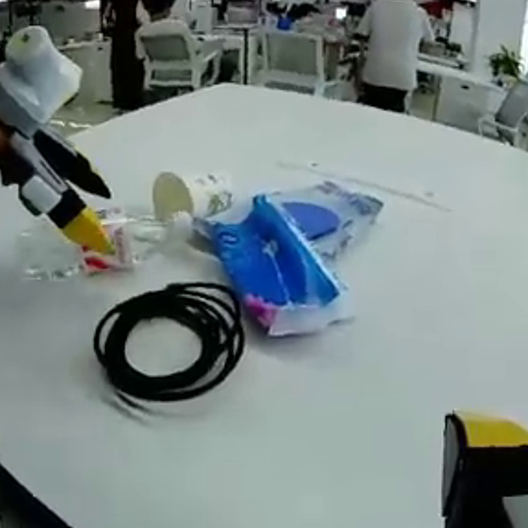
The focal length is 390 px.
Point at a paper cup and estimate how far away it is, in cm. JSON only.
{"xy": [195, 195], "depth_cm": 40.8}
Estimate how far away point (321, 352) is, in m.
0.296
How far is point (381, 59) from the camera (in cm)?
226.1
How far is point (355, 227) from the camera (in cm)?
43.8
